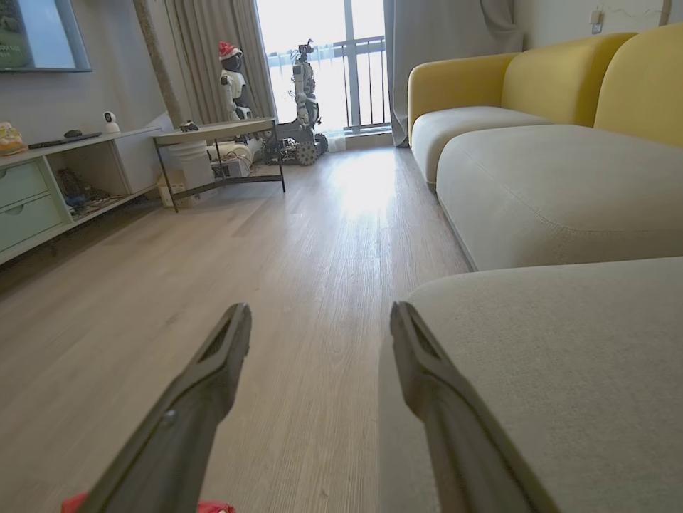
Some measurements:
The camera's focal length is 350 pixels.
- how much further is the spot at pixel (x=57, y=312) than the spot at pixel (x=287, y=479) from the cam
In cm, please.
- 58 centimetres
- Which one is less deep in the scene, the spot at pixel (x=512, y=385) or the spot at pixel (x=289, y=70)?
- the spot at pixel (x=512, y=385)
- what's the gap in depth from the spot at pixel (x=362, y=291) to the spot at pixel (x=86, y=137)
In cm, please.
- 74 centimetres
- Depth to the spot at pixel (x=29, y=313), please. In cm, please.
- 119 centimetres
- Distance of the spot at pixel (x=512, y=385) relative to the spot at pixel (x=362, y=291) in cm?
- 83 centimetres
